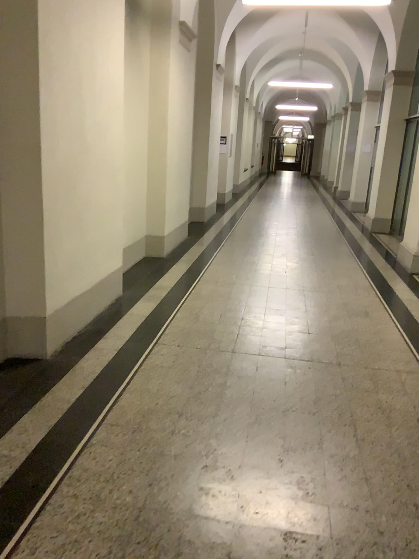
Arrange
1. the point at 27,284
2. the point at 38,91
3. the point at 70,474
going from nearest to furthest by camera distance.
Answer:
the point at 70,474, the point at 38,91, the point at 27,284

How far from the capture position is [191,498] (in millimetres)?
2254

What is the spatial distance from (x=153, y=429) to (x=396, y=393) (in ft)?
5.45

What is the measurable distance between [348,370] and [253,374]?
0.73 meters

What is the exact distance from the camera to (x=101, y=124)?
4.28 meters

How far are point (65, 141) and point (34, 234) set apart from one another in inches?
29.8

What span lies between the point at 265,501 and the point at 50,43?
3.00 m

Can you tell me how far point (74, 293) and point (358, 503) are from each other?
2674 millimetres

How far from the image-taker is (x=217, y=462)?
252cm

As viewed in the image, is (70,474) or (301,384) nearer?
(70,474)

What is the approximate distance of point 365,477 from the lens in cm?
248

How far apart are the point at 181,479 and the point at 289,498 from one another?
0.50 meters

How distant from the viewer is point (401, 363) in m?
3.88

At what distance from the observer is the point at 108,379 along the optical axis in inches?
132

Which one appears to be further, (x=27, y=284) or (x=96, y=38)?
(x=96, y=38)

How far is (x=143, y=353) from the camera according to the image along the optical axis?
3780 millimetres

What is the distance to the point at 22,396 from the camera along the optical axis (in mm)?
3037

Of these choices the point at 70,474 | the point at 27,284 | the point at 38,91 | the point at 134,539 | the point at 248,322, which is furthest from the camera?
the point at 248,322

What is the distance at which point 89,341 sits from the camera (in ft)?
13.0

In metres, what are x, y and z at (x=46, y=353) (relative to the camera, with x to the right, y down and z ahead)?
(-1.16, 0.52, 3.61)

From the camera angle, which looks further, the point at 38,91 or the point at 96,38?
the point at 96,38

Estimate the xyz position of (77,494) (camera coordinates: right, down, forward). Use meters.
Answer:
(-0.58, 0.94, 2.24)

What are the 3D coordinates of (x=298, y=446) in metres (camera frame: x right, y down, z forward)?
(0.48, 0.89, 2.71)
